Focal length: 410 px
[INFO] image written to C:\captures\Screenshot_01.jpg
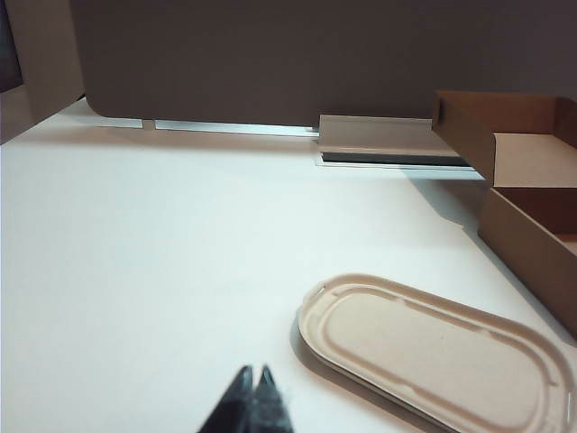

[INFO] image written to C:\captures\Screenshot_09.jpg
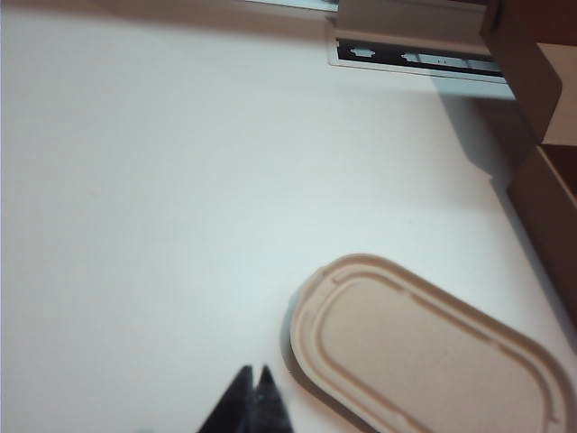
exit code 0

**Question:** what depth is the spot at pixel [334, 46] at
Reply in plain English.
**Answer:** In camera coordinates, the spot at pixel [334, 46] has a depth of 57.7 cm.

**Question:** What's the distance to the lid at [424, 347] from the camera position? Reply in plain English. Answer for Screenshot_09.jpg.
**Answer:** The image puts the lid at [424, 347] at a depth of 29.5 cm.

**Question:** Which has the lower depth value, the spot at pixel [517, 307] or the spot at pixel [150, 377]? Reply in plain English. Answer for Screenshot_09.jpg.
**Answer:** Of the spot at pixel [517, 307] and the spot at pixel [150, 377], the lower depth value goes to the spot at pixel [150, 377].

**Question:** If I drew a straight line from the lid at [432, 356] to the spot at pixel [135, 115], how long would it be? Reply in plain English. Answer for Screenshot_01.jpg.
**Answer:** The distance separating the lid at [432, 356] and the spot at pixel [135, 115] is roughly 67.4 cm.

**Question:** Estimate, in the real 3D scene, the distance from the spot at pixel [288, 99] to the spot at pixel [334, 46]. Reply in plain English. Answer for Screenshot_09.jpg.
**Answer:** The spot at pixel [334, 46] lies at a distance from the spot at pixel [288, 99] of about 15.2 cm.

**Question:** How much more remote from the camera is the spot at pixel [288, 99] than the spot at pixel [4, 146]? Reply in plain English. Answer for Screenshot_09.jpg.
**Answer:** With the spot at pixel [4, 146] set to zero depth, the spot at pixel [288, 99] sits at 10.2 cm.

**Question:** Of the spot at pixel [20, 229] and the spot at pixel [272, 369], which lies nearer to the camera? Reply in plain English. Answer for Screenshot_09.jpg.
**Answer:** Looking at the spot at pixel [20, 229] and the spot at pixel [272, 369], the camera sits closer to the spot at pixel [272, 369].

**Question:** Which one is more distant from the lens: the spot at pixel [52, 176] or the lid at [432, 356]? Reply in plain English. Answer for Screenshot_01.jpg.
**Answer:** Given the spot at pixel [52, 176] and the lid at [432, 356], the farther one from the lens is the spot at pixel [52, 176].

